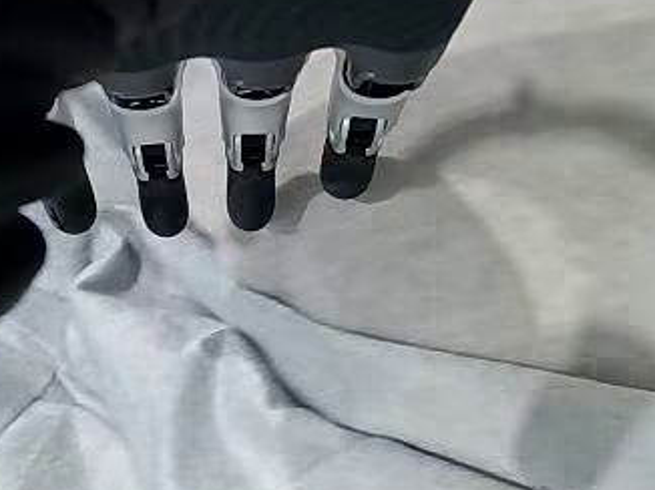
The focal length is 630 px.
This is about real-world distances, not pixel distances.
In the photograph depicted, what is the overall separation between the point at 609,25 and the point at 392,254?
0.289ft

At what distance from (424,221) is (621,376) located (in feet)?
0.242

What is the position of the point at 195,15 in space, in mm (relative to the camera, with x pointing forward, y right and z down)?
(73, -15, -27)

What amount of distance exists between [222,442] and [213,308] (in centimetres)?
5.4

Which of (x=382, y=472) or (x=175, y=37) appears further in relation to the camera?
(x=382, y=472)

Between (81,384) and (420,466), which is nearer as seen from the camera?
(420,466)

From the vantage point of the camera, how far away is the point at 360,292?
0.234 metres

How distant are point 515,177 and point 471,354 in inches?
2.45

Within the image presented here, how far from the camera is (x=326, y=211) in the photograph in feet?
0.754

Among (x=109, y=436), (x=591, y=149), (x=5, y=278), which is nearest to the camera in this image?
(x=5, y=278)

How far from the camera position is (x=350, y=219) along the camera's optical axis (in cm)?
22.5

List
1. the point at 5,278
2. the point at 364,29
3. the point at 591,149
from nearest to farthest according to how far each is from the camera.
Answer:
1. the point at 5,278
2. the point at 364,29
3. the point at 591,149

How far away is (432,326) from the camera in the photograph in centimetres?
22.7

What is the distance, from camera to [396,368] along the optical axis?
0.746ft

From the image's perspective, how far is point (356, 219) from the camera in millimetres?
224

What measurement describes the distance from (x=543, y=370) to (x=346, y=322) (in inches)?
2.57

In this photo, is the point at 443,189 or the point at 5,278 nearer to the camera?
the point at 5,278

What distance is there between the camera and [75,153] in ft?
0.221

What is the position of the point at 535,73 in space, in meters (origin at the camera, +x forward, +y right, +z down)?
(0.187, 0.055, -0.047)

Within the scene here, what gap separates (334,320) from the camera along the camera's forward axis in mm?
239

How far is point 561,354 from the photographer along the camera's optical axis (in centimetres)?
21.5

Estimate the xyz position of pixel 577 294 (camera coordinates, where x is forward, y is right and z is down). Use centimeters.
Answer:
(20.8, 7.3, 1.5)
